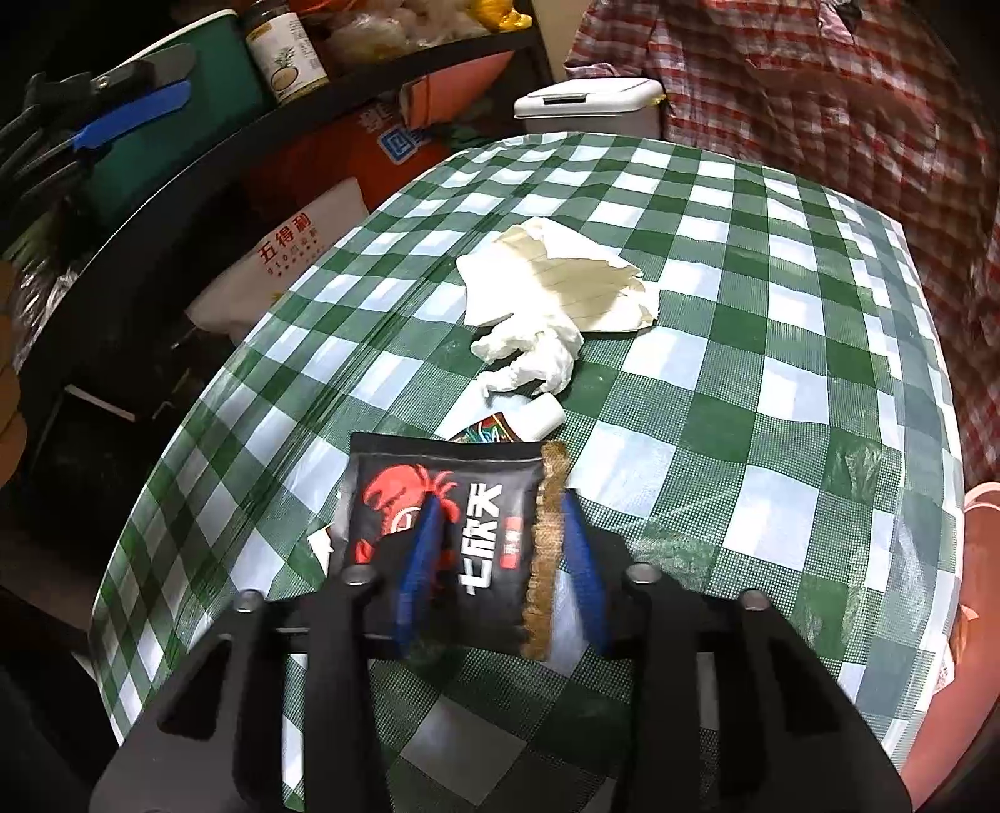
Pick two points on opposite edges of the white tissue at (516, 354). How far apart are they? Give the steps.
True size ≈ 4.4 cm
Endpoints: (477, 355), (578, 353)
Apparent size = √((578 - 477)² + (355 - 353)²) = 101 px
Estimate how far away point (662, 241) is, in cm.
19.9
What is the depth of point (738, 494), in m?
0.113
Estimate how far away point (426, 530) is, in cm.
9.8
